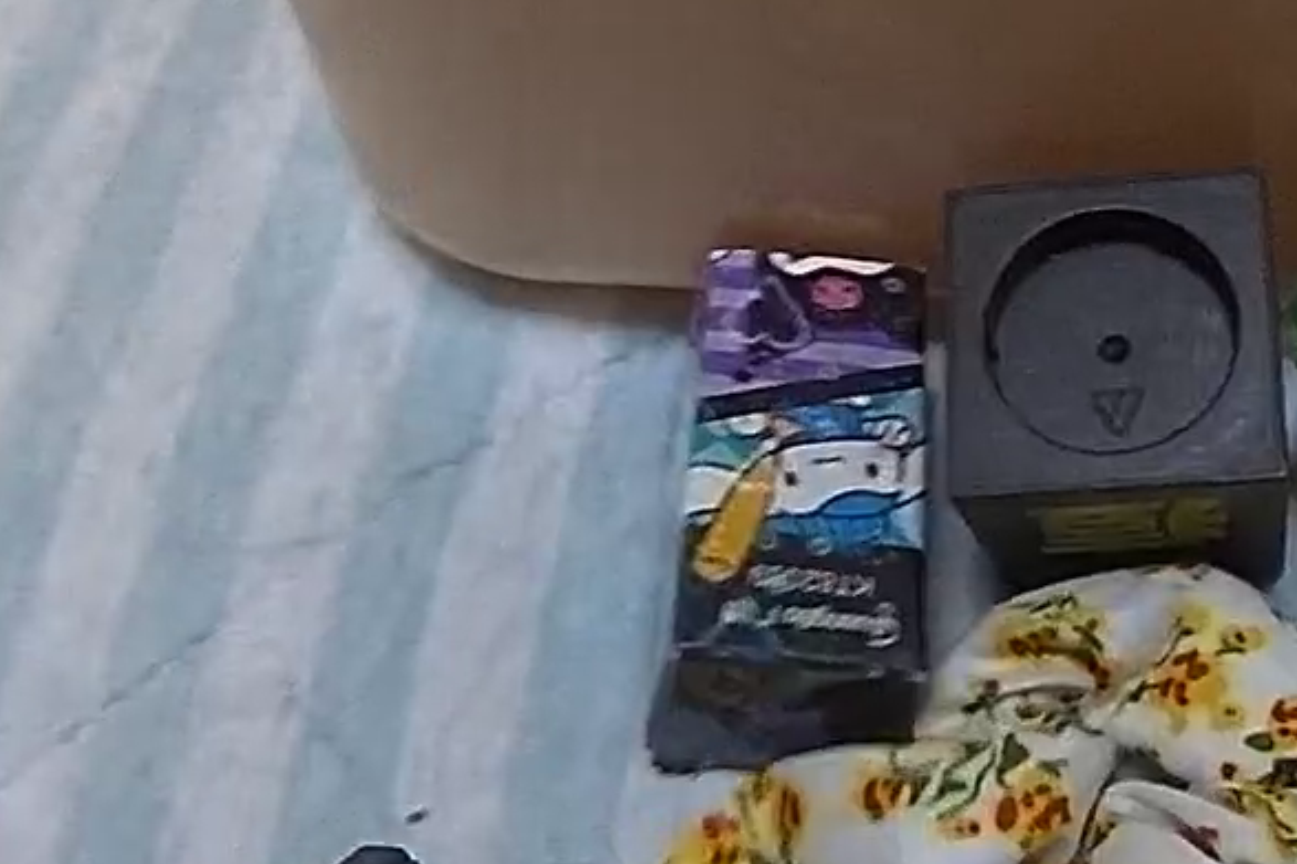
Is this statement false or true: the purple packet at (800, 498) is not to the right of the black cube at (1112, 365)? True.
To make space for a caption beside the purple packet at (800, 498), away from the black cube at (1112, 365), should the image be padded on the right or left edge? Left.
